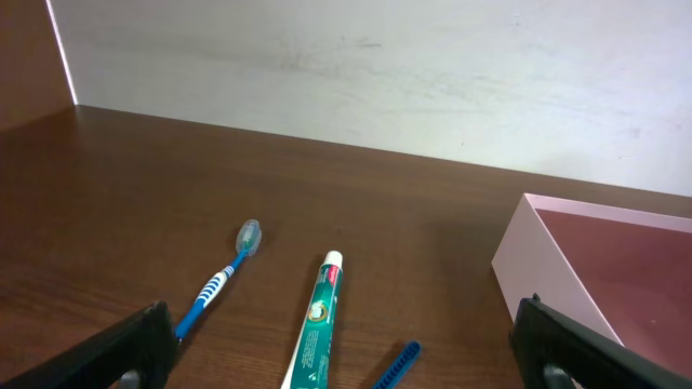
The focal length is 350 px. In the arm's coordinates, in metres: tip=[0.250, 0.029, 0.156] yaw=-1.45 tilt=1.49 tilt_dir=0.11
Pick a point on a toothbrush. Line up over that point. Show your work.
Toothbrush: pixel (249, 238)
Going straight down, the gripper lands: below the image
Offset right in the image ≈ -0.079 m
Offset up in the image ≈ 0.213 m
Image right, in the arm's axes = (cos(yaw), sin(yaw)) = (cos(-1.45), sin(-1.45)) = (0.121, -0.993)
Image up, in the arm's axes = (-sin(yaw), cos(yaw)) = (0.993, 0.121)
Move = offset right · image right + offset up · image up = -0.079 · (0.121, -0.993) + 0.213 · (0.993, 0.121) = (0.202, 0.104) m
New position = tip + move = (0.250, 0.029) + (0.202, 0.104) = (0.452, 0.133) m
Length of the move = √(0.202² + 0.104²) = 0.227 m
Lined up to begin with (within 0.02 m)? 0.227 ≥ 0.02, so no
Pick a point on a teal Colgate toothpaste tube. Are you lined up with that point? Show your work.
Teal Colgate toothpaste tube: pixel (308, 367)
Going straight down, the gripper lands: below the image
Offset right in the image ≈ -0.007 m
Offset up in the image ≈ 0.084 m
Image right, in the arm's axes = (cos(yaw), sin(yaw)) = (cos(-1.45), sin(-1.45)) = (0.121, -0.993)
Image up, in the arm's axes = (-sin(yaw), cos(yaw)) = (0.993, 0.121)
Move = offset right · image right + offset up · image up = -0.007 · (0.121, -0.993) + 0.084 · (0.993, 0.121) = (0.083, 0.017) m
New position = tip + move = (0.250, 0.029) + (0.083, 0.017) = (0.333, 0.046) m
Length of the move = √(0.083² + 0.017²) = 0.085 m
Lined up (within 0.02 m)? 0.085 ≥ 0.02, so no
